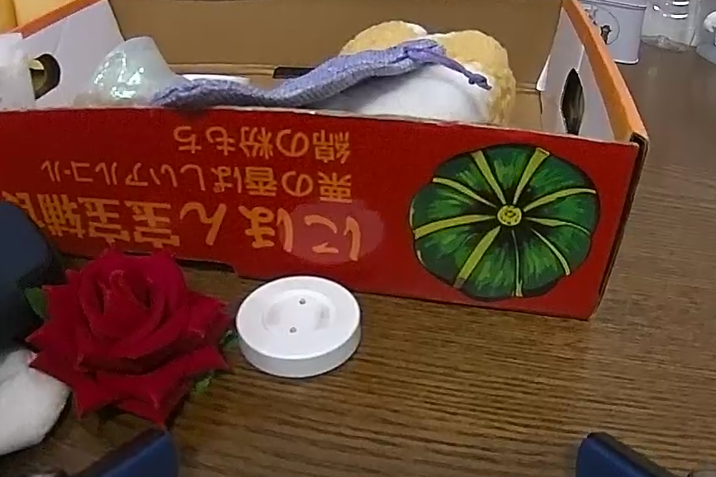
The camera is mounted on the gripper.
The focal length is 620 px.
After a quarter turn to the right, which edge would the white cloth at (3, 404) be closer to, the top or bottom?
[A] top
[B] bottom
[A]
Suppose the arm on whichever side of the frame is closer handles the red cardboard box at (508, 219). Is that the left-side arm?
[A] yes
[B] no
[B]
